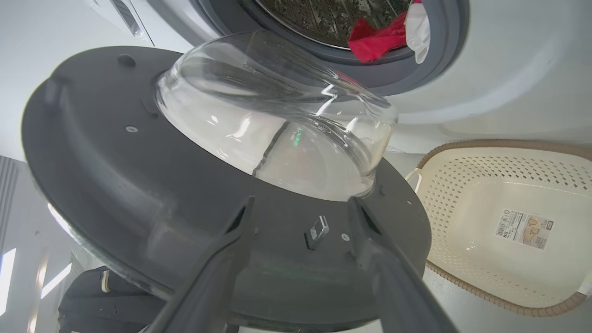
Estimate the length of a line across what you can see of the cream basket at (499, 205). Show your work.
Physical size ≈ 24.5 cm
Endpoints: (499, 140), (499, 305)
Size in pixels = 305 − 140 = 165 px
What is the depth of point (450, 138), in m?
0.44
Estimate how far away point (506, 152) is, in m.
0.36
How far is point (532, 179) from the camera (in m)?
0.38
